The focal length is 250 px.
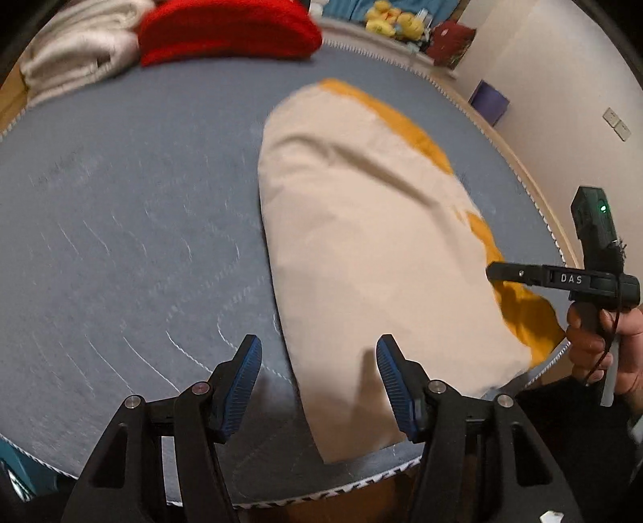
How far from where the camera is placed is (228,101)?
0.388m

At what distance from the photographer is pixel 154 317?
0.198m

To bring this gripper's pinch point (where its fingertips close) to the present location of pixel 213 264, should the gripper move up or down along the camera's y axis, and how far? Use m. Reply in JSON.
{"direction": "up", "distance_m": 0.042}

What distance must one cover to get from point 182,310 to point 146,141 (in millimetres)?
308

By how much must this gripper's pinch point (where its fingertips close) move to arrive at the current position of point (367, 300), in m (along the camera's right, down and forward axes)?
(0.036, -0.013, 0.055)

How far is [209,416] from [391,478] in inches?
9.37

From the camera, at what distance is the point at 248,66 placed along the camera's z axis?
50.4cm

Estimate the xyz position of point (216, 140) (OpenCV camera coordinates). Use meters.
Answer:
(-0.165, -0.207, 0.325)

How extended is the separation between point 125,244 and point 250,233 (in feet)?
0.506

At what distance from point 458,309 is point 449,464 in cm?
18.8

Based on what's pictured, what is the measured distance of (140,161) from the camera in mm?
271

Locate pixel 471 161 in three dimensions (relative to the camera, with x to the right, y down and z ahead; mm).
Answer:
(432, -316, 559)

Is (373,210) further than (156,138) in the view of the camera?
No

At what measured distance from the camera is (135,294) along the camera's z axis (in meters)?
0.200

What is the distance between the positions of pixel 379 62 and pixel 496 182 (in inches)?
34.23

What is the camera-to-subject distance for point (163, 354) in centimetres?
18.6

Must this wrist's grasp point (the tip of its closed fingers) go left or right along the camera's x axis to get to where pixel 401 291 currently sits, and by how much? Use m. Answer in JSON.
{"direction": "right", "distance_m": 0.067}

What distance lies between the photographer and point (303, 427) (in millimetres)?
195

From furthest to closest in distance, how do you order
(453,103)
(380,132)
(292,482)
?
(453,103) > (380,132) > (292,482)

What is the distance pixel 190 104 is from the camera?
0.361m

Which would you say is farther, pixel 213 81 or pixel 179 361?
pixel 213 81

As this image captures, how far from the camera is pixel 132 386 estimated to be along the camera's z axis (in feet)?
0.532

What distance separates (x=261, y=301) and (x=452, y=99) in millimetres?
1341

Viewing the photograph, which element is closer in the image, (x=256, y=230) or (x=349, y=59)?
(x=256, y=230)

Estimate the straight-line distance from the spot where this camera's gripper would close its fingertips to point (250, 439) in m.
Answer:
0.139

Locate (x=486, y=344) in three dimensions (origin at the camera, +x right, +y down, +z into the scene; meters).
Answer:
(0.165, 0.072, 0.198)

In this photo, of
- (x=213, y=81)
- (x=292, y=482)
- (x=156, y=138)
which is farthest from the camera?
(x=213, y=81)
